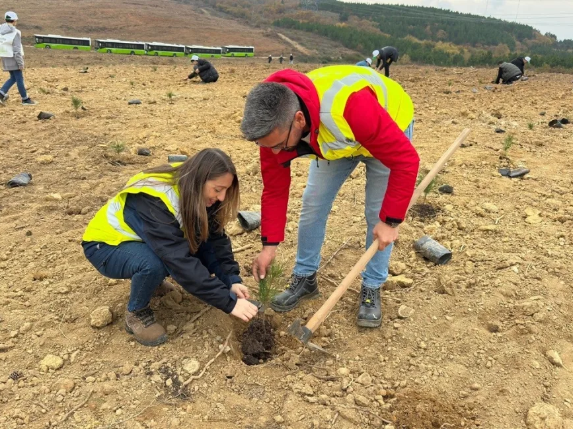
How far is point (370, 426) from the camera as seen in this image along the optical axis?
7.25 feet

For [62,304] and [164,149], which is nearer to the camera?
[62,304]

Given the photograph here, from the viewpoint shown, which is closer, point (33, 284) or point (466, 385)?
point (466, 385)

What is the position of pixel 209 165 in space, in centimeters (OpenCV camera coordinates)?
(-37, -24, 225)

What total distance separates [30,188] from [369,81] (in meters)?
3.64

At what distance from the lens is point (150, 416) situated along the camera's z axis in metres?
2.14

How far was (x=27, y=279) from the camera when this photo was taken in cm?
304

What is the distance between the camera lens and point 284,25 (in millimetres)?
44888

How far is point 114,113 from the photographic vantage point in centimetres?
728

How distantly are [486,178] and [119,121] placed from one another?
5.08 meters

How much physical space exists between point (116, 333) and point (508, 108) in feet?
25.5

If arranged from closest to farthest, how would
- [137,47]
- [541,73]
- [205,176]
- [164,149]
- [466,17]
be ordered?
1. [205,176]
2. [164,149]
3. [541,73]
4. [137,47]
5. [466,17]

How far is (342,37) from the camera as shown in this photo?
37431 mm

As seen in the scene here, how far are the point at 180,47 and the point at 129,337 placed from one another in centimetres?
2138

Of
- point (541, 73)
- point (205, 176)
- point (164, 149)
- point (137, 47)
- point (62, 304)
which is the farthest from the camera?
point (137, 47)

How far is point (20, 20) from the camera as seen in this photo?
29.1m

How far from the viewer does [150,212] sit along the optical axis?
90.8 inches

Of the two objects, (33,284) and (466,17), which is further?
(466,17)

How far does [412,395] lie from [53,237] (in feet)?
9.24

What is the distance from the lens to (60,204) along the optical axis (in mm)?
4106

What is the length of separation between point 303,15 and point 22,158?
50150mm

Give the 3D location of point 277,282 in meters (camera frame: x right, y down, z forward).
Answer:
(-0.06, 0.42, 2.85)

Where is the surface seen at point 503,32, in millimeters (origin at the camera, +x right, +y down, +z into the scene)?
(23378, -19672, 50558)
